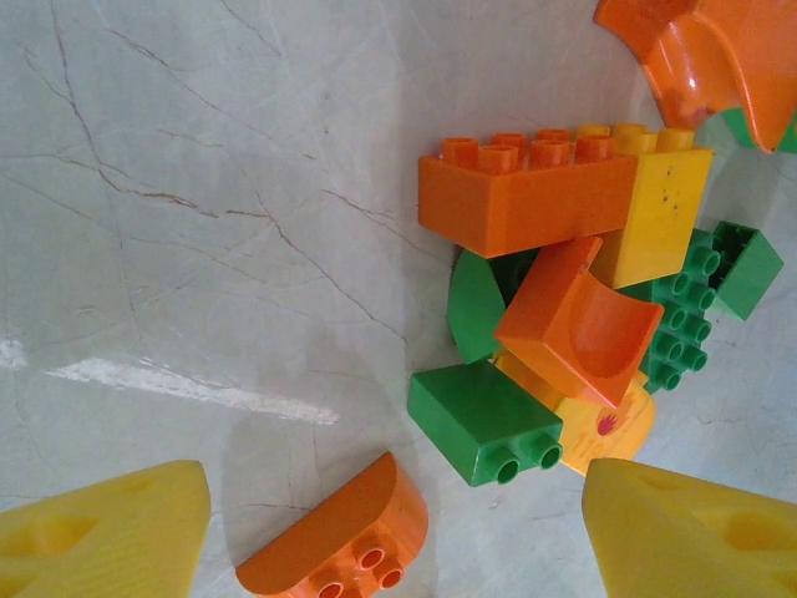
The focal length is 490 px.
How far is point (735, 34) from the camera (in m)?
0.124
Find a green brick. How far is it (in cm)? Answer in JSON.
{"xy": [488, 426], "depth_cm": 13.9}
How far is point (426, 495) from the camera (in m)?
0.190
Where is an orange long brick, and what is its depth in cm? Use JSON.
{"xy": [511, 196], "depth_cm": 11.1}
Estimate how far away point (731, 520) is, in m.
0.070
